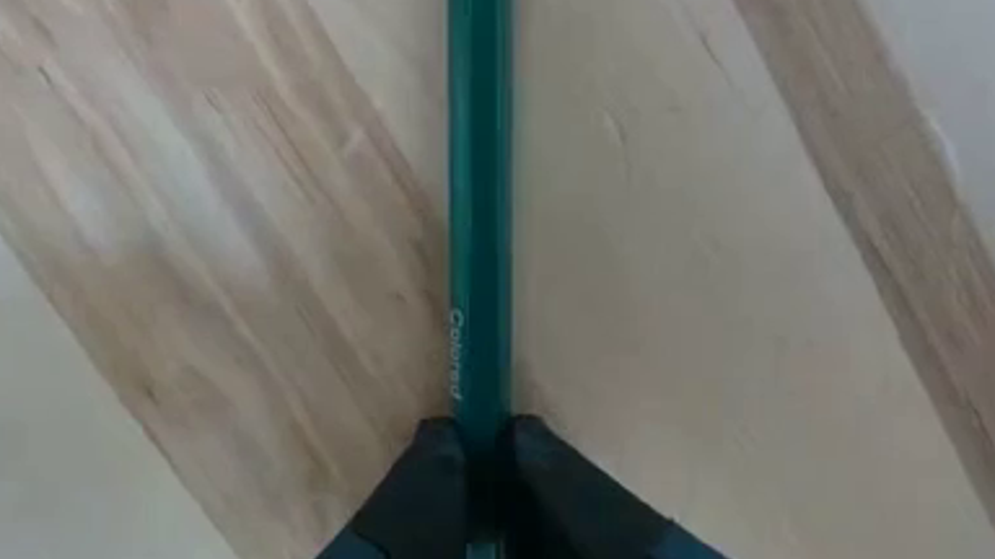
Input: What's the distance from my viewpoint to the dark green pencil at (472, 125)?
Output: roughly 8.7 centimetres
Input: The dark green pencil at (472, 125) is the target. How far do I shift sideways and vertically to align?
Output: 0.3 centimetres to the left, 4.4 centimetres up
